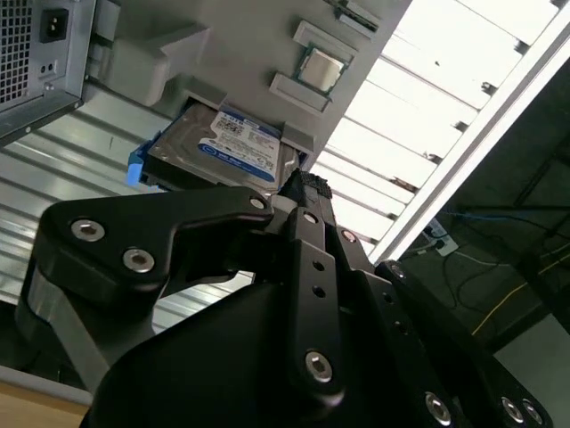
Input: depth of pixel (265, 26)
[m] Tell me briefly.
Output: Pixel (265, 26) sits about 0.302 m away.
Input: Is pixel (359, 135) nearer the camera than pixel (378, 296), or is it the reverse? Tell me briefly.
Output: Pixel (378, 296), by the look of it.
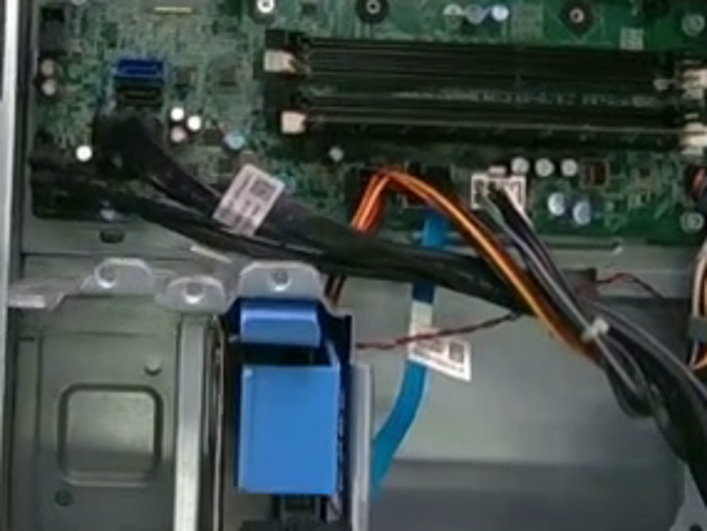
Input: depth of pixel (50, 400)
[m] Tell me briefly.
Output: Pixel (50, 400) sits about 0.351 m away.
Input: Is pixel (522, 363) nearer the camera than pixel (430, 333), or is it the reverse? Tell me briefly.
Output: Pixel (430, 333), by the look of it.
